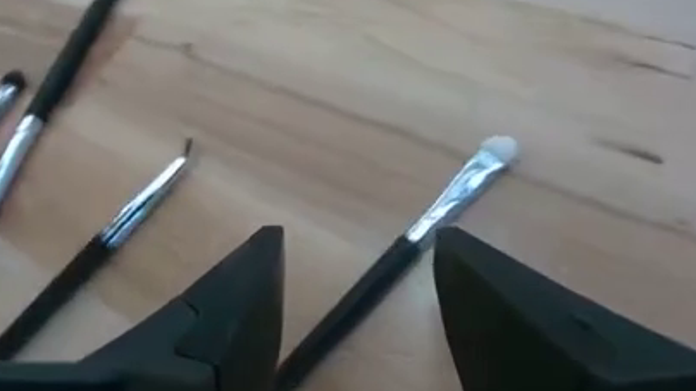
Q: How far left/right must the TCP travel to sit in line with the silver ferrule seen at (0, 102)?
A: Left 4.4in.
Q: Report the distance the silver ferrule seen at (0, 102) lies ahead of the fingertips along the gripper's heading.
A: 3.3in.
